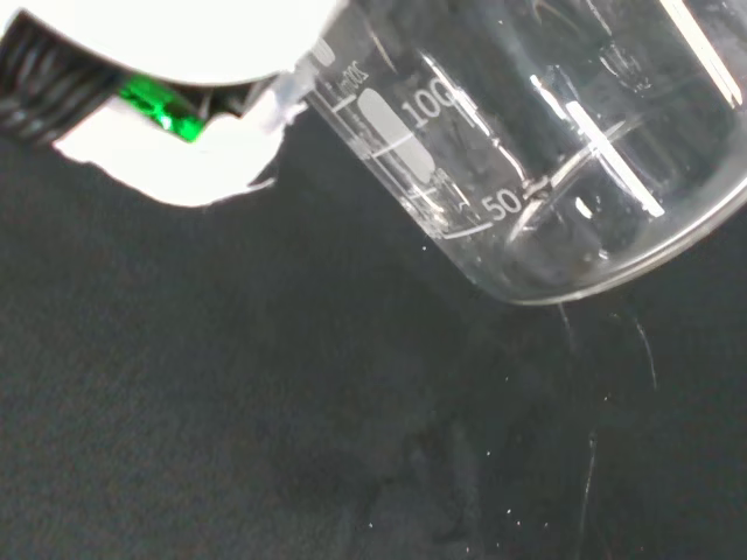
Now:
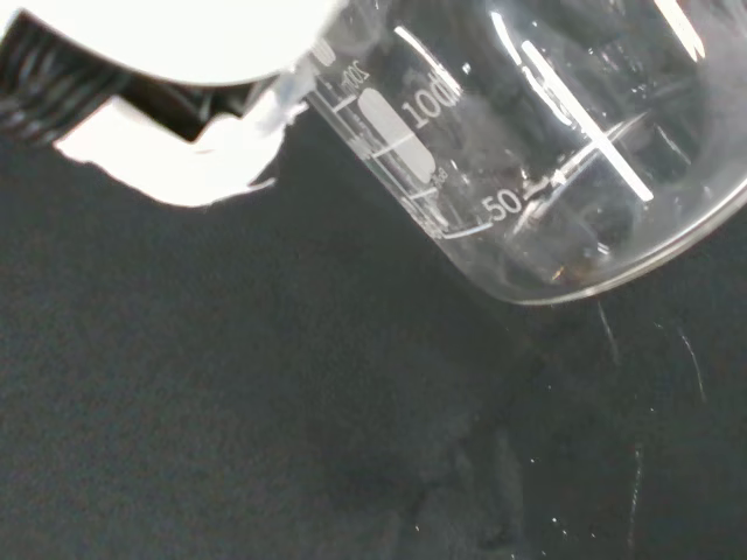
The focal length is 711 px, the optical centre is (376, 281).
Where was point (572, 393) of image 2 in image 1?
[529, 384]
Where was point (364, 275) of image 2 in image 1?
[317, 264]
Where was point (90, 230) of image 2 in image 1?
[5, 213]
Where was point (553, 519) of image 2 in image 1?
[508, 510]
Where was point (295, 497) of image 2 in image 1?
[243, 500]
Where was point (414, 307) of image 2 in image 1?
[370, 298]
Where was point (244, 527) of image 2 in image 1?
[187, 534]
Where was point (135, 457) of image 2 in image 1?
[65, 464]
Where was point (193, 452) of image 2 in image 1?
[129, 456]
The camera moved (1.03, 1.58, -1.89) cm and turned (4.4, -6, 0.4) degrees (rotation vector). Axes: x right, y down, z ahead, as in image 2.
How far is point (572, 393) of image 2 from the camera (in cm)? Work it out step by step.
In image 1: (529, 384)
Lens distortion: small
Corrected for the turn = (529, 384) rotated by (-4.4, 6, -0.4) degrees = (613, 443)
Parallax in y = 443 - 393 = 50 px
Pixels from centre = 443 - 281 = 162 px
Depth = (focal length · move down - pixels from centre · move ahead) / parallax = (711 · 1.58 - 162 · (-1.89)) / 50 = (1123.38 - (-306.18)) / 50 = 1429.56 / 50 = 28.6 cm
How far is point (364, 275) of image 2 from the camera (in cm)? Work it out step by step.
In image 1: (317, 264)
Lens distortion: small
Corrected for the turn = (317, 264) rotated by (-4.4, 6, -0.4) degrees = (392, 319)
Parallax in y = 319 - 275 = 44 px
Pixels from centre = 319 - 281 = 38 px
Depth = (focal length · move down - pixels from centre · move ahead) / parallax = (711 · 1.58 - 38 · (-1.89)) / 44 = (1123.38 - (-71.82)) / 44 = 1195.2 / 44 = 27.2 cm
